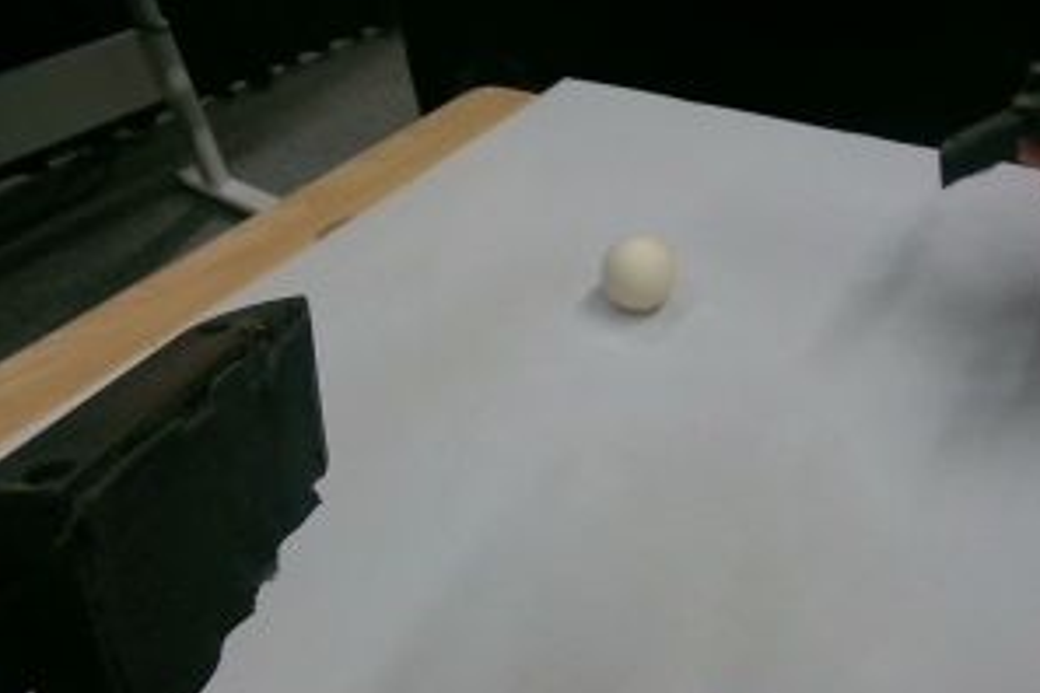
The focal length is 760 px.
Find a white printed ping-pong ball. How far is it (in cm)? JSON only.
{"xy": [635, 260], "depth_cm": 39.5}
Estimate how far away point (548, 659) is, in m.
0.268
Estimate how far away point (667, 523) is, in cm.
31.0
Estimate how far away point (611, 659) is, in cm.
26.7
